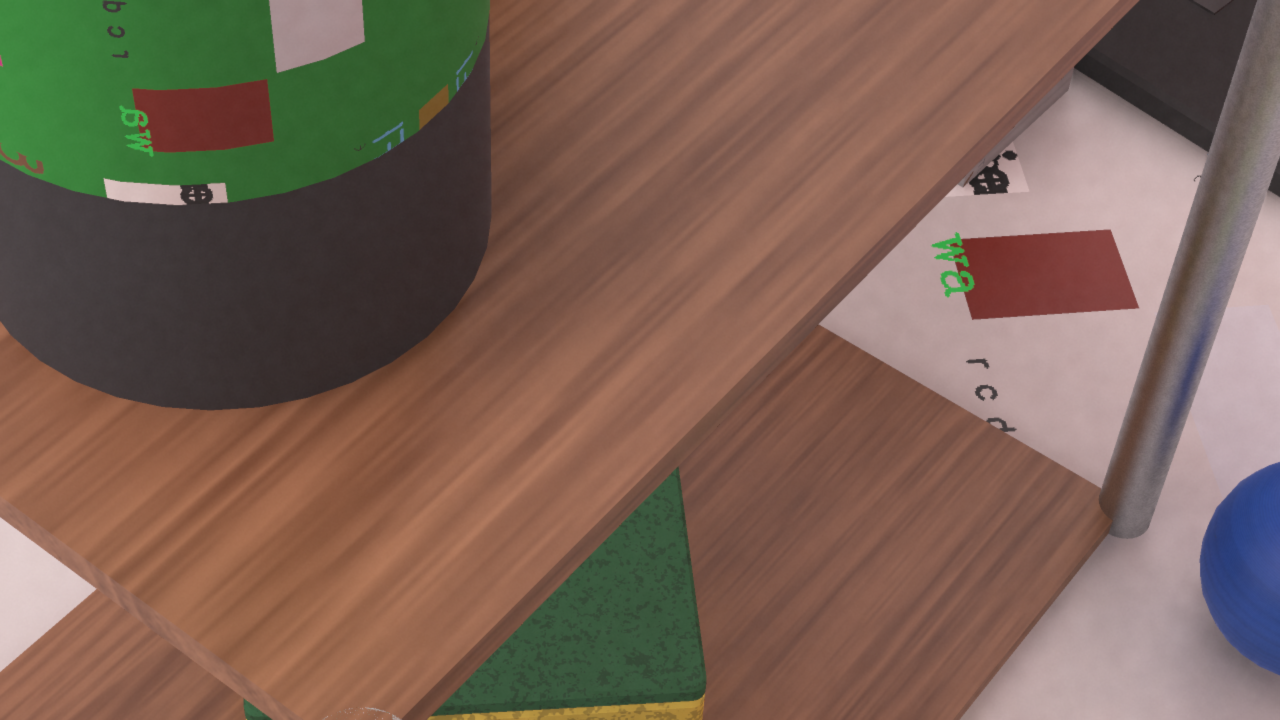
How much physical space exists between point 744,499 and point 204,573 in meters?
0.327

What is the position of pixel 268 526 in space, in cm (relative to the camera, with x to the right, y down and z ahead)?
(-4.9, 2.2, 29.8)

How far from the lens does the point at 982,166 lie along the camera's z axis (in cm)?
70.1

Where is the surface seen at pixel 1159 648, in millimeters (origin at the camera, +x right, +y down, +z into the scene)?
(135, 75, 589)

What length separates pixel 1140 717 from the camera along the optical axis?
0.575m

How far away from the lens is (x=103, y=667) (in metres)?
0.565

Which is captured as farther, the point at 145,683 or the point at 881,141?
the point at 145,683

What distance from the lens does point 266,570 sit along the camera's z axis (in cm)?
29.3

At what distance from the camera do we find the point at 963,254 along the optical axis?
0.680 m

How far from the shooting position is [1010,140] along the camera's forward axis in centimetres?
70.9

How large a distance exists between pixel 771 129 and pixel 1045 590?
27.3 centimetres

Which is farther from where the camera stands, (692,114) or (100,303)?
(692,114)

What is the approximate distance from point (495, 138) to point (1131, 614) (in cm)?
30.8

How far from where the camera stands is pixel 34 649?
0.567 m

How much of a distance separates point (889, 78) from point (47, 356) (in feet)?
0.454

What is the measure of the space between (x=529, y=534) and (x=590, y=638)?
249mm

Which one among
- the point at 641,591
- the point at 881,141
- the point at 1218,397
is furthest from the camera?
the point at 1218,397

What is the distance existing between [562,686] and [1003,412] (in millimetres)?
172

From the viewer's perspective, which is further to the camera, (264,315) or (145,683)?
(145,683)

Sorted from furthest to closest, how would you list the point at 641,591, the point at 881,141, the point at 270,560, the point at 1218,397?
the point at 1218,397, the point at 641,591, the point at 881,141, the point at 270,560

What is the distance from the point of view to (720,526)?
602 mm

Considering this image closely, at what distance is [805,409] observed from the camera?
629 mm

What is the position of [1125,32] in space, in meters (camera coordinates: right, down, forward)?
(0.157, -0.106, 0.731)
